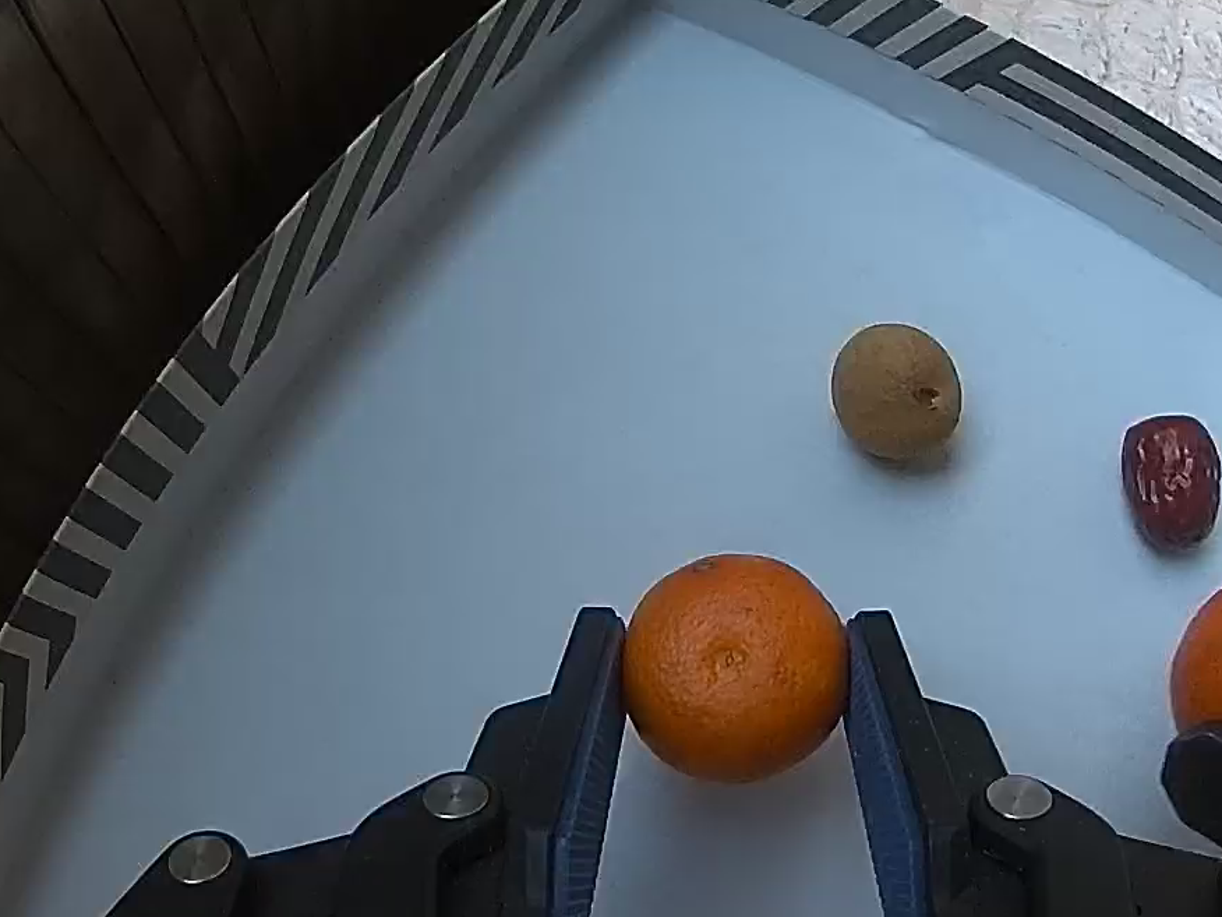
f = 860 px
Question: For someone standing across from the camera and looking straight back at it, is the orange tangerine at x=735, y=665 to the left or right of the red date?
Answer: Right

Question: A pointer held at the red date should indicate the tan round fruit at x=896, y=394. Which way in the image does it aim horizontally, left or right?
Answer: Left

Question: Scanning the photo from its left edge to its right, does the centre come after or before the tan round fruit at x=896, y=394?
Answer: Before

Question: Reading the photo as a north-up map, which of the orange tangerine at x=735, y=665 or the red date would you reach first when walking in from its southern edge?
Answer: The orange tangerine

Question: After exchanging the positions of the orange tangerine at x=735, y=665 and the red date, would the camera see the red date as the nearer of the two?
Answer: Yes

